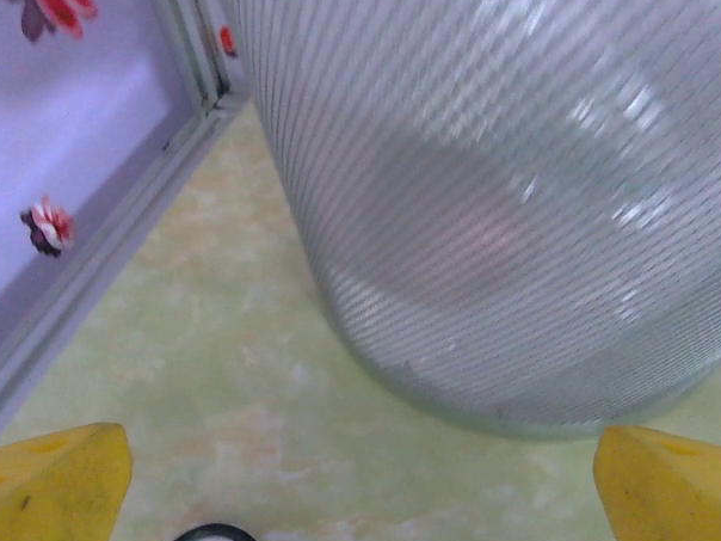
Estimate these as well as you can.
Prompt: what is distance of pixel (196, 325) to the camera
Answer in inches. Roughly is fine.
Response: Approximately 10 in.

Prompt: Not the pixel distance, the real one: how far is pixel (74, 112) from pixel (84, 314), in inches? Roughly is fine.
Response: Approximately 7 in.

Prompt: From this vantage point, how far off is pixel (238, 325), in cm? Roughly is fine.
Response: Approximately 25 cm.

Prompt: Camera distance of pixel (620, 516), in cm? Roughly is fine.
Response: Approximately 9 cm.

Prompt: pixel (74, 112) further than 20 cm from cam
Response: Yes.

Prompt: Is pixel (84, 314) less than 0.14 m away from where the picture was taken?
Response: No.

